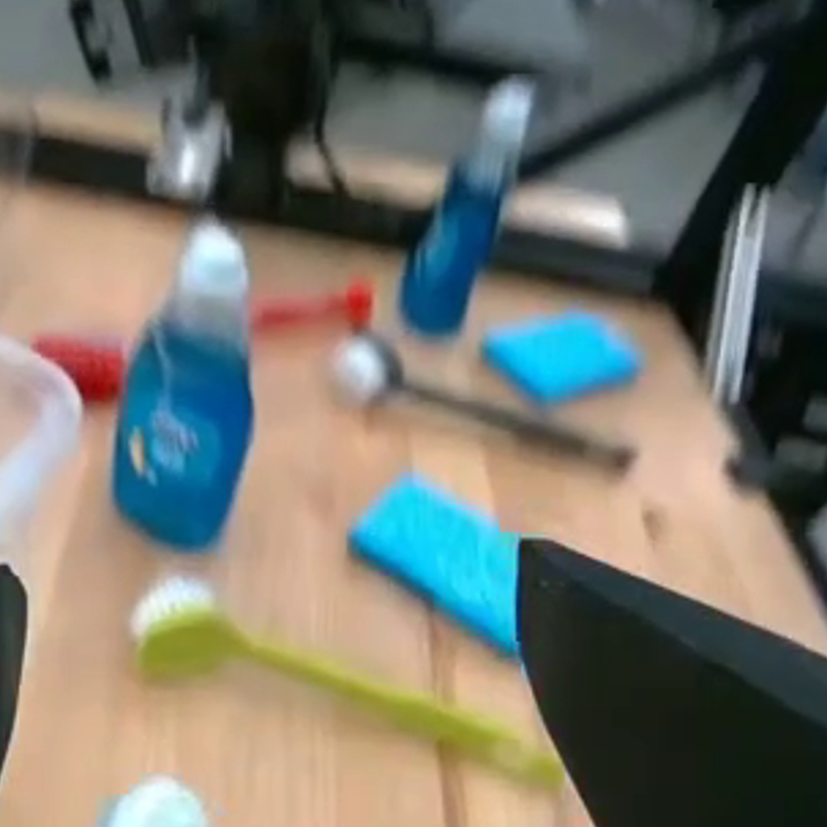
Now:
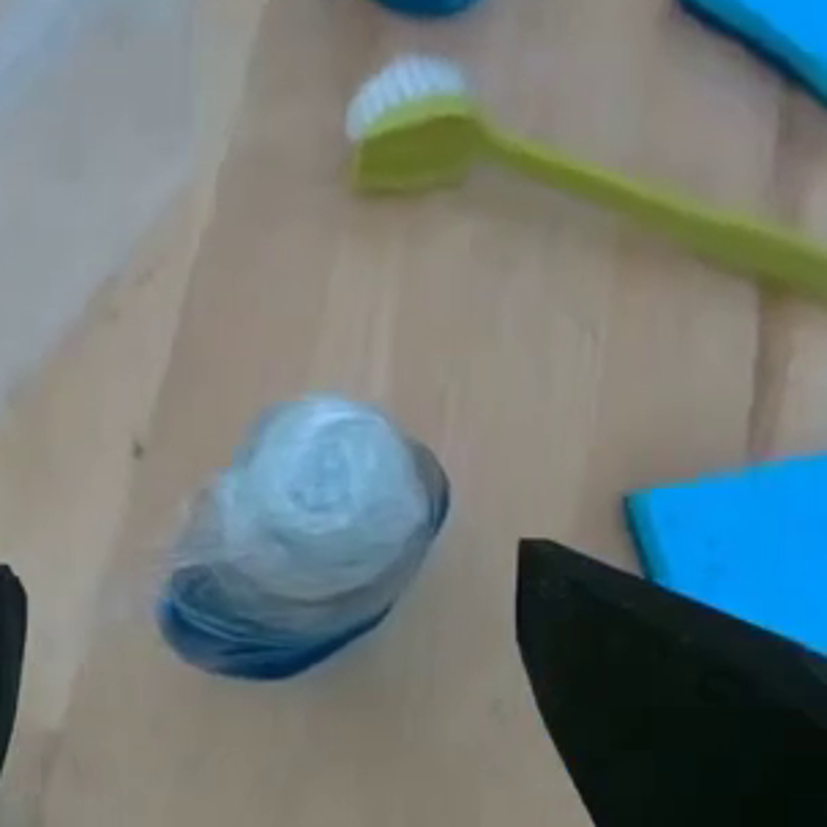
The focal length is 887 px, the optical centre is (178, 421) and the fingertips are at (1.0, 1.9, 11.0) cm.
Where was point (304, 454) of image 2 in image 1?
[145, 817]
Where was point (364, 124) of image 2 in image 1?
[145, 626]
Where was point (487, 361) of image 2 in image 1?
[250, 811]
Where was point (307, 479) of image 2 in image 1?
out of view
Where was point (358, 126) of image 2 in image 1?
[141, 628]
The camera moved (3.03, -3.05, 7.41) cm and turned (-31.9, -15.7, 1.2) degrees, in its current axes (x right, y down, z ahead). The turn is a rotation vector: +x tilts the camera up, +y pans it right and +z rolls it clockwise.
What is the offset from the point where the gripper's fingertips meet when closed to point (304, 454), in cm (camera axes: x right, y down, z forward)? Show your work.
Same point in image 1: (145, 817)
Lens distortion: small
Corrected for the turn = (145, 817) rotated by (31.9, 15.7, -1.2) degrees = (394, 297)
Disparity in y = 297 − 454 = -157 px
Pixels from centre = 297 − 421 = -124 px
Depth = (focal length × move down − pixels from centre × move ahead) ÷ disparity = (887 × (-3.05) − (-124) × 7.41) ÷ (-157) = (-2705.35 − (-918.84)) ÷ (-157) = -1786.51 ÷ (-157) = 11.4 cm
Right of the camera = (x − centre x) × depth ÷ focal length = (304 − 178) × 11.4 ÷ 887 = 1.6 cm
Down from the camera = (y − centre y) × depth ÷ focal length = (454 − 421) × 11.4 ÷ 887 = 0.4 cm
Offset = (right, down, depth) − fingertips = (1.6, 0.4, 11.4) − (1.0, 1.9, 11.0) = (0.6, -1.5, 0.4) cm
Between the fingers? maybe
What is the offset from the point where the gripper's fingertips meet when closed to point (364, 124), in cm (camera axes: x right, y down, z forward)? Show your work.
Same point in image 1: (145, 626)
Lens distortion: small
Corrected for the turn = (145, 626) rotated by (31.9, 15.7, -1.2) degrees = (401, 111)
Disparity in x = 401 − 364 = 37 px
Pixels from centre = 401 − 178 = 223 px
Depth = (focal length × move right − pixels from centre × move ahead) ÷ disparity = (887 × 3.03 − 223 × 7.41) ÷ 37 = (2687.61 − 1652.43) ÷ 37 = 1035.18 ÷ 37 = 28.0 cm
Right of the camera = (x − centre x) × depth ÷ focal length = (364 − 178) × 28.0 ÷ 887 = 5.9 cm
Down from the camera = (y − centre y) × depth ÷ focal length = (124 − 421) × 28.0 ÷ 887 = -9.4 cm
Offset = (right, down, depth) − fingertips = (5.9, -9.4, 28.0) − (1.0, 1.9, 11.0) = (4.9, -11.3, 17.0) cm
Between the fingers? no
